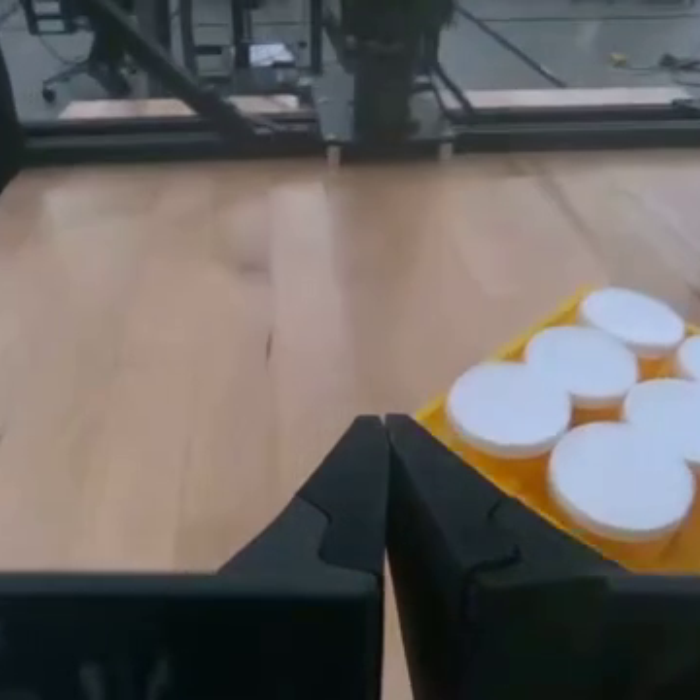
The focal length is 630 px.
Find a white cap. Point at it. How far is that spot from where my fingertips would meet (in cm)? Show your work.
Where the fingertips would meet: pixel (381, 456), depth ≈ 10.9 cm
White cap: pixel (506, 407), depth ≈ 24.4 cm
Forward = object depth - fingertip depth = 24.4 - 10.9 = 13.5 cm
Right of the fingertips ≈ 6.2 cm
Down from the fingertips ≈ 0.4 cm
Straight-line distance = √(forward² + right² + down²) = √(13.5² + 6.2² + 0.4²) = 14.9 cm
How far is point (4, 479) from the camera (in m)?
0.304
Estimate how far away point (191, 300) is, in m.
0.424
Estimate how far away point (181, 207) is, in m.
0.531
